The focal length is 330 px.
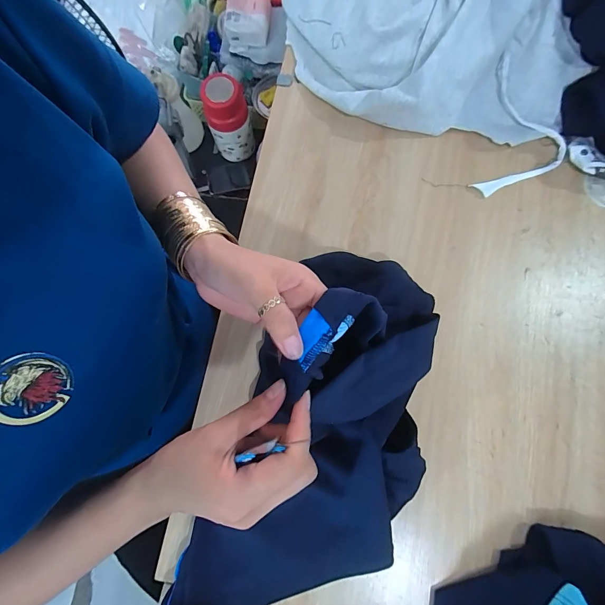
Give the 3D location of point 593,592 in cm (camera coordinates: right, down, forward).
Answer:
(28.7, 28.6, 32.9)

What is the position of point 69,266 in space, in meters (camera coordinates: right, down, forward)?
(-0.125, -0.019, 0.179)

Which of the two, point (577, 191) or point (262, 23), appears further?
point (262, 23)

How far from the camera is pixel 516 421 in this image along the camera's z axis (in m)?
0.41

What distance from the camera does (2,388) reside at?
166 millimetres

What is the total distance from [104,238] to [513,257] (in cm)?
47.9

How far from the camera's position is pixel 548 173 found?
0.47 m

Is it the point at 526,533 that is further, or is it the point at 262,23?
the point at 262,23

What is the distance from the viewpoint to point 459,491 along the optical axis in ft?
1.30

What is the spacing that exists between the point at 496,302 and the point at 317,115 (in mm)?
372

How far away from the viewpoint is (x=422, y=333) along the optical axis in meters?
0.36

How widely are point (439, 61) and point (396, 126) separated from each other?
9.0cm

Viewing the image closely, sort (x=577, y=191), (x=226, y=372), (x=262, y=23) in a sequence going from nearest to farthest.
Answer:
(x=226, y=372)
(x=577, y=191)
(x=262, y=23)

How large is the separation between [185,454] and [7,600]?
0.543ft

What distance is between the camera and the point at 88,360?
0.20m

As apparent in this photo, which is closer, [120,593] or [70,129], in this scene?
[70,129]

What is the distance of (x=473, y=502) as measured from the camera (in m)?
0.40

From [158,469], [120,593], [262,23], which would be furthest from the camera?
[120,593]

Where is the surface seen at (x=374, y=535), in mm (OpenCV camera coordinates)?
(78, 255, 366)

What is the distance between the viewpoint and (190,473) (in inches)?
8.14

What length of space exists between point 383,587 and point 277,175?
0.54m

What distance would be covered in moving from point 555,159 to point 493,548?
1.692 feet

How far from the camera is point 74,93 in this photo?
20.6cm
